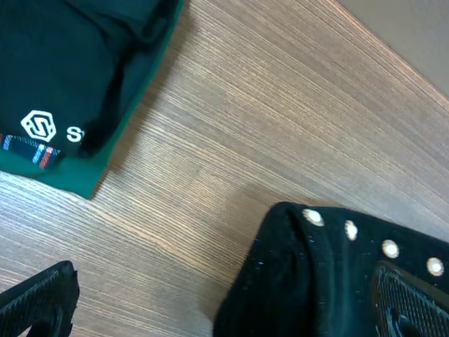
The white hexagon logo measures 0.02m across.
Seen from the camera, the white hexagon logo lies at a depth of 0.20m.
